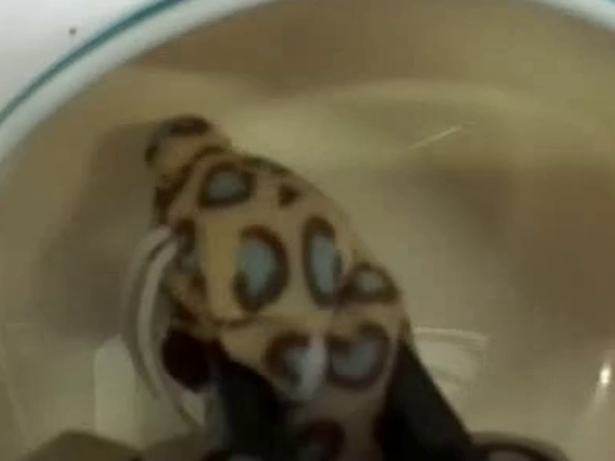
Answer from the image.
Are the camera and the point at (270, 261) separated by more than 74 mm? Write 1 for yes and 0 for no. Answer: 1
What depth does the camera see the point at (312, 410) at, in millimeters? Answer: 146 mm
Report the point-to-point distance between the point at (312, 410) and the point at (270, 261). Use millimeters. Answer: 20 mm
How far away does the point at (327, 358) sit from the point where this was shot, in millimeters? Answer: 147 mm
please estimate depth for the point at (218, 254)
Use millimeters. Answer: 150 mm
